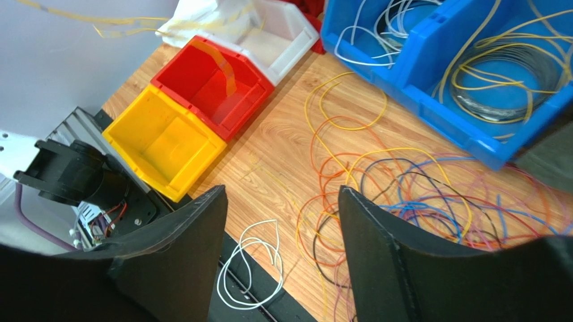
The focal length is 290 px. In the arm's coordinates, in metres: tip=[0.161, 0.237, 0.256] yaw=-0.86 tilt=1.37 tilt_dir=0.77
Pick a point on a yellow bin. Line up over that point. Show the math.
Yellow bin: pixel (168, 146)
Going straight down, the gripper lands at: (344, 261)
Error right in the image ≈ -0.300 m
Error up in the image ≈ 0.216 m
Image right, in the arm's axes = (cos(yaw), sin(yaw)) = (cos(-0.86), sin(-0.86)) = (0.652, -0.758)
Image up, in the arm's axes = (-sin(yaw), cos(yaw)) = (0.758, 0.652)
Move = error right × image right + error up × image up = -0.300 × (0.652, -0.758) + 0.216 × (0.758, 0.652) = (-0.032, 0.368) m
New position = tip + move = (0.161, 0.237) + (-0.032, 0.368) = (0.129, 0.605) m
Length of the move = √((-0.032)² + 0.368²) = 0.369 m
Lined up before the move (within 0.02 m)? 0.369 ≥ 0.02, so no
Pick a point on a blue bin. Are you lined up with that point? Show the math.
Blue bin: pixel (440, 34)
Going straight down, the gripper lands at: (344, 261)
Error right in the image ≈ 0.148 m
Error up in the image ≈ 0.227 m
Image right, in the arm's axes = (cos(yaw), sin(yaw)) = (cos(-0.86), sin(-0.86)) = (0.652, -0.758)
Image up, in the arm's axes = (-sin(yaw), cos(yaw)) = (0.758, 0.652)
Move = error right × image right + error up × image up = 0.148 × (0.652, -0.758) + 0.227 × (0.758, 0.652) = (0.269, 0.036) m
New position = tip + move = (0.161, 0.237) + (0.269, 0.036) = (0.430, 0.273) m
Length of the move = √(0.269² + 0.036²) = 0.271 m
Lined up (within 0.02 m)? 0.271 ≥ 0.02, so no
